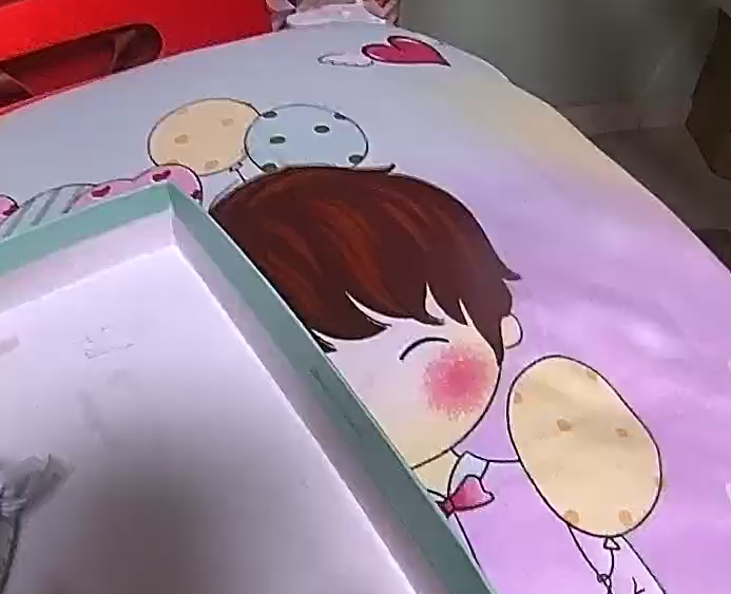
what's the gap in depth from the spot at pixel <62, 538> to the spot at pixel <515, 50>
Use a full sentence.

The depth of the spot at pixel <515, 50> minus the depth of the spot at pixel <62, 538> comes out to 911 mm.

